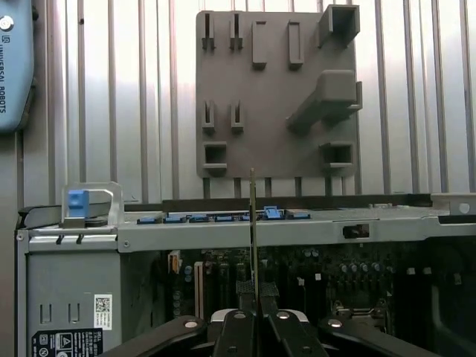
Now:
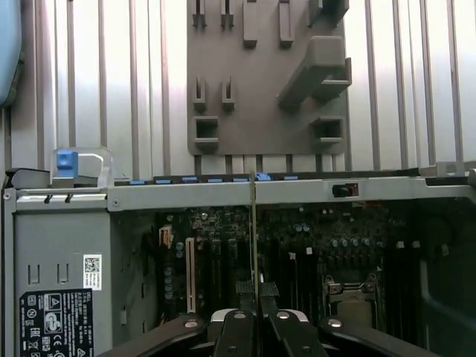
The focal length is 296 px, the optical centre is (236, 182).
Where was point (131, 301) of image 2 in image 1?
[140, 332]
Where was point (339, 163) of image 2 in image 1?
[349, 186]
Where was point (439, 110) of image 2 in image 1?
[452, 131]
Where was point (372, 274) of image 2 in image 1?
[382, 300]
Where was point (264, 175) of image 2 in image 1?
[273, 210]
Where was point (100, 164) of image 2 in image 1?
[110, 199]
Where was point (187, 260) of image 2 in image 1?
[196, 284]
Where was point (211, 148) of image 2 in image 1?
[220, 172]
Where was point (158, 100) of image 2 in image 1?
[167, 123]
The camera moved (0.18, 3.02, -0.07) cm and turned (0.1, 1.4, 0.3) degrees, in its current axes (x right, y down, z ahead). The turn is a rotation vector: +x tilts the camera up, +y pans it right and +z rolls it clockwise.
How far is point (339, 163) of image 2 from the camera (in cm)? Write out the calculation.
In image 1: (349, 186)
Lens distortion: small
Corrected for the turn = (349, 186) rotated by (-0.1, -1.4, -0.3) degrees = (341, 186)
Disparity in y = 186 - 163 = 23 px
Pixels from centre = 186 - 182 = 4 px
Depth = (focal length * move down - pixels from centre * move ahead) / disparity = (296 * 3.02 - 4 * (-0.07)) / 23 = (893.92 - (-0.28)) / 23 = 894.2 / 23 = 38.9 cm
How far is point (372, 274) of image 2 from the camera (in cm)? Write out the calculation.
In image 1: (382, 300)
Lens distortion: small
Corrected for the turn = (382, 300) rotated by (-0.1, -1.4, -0.3) degrees = (374, 298)
Disparity in y = 298 - 274 = 24 px
Pixels from centre = 298 - 182 = 116 px
Depth = (focal length * move down - pixels from centre * move ahead) / disparity = (296 * 3.02 - 116 * (-0.07)) / 24 = (893.92 - (-8.12)) / 24 = 902.04 / 24 = 37.6 cm
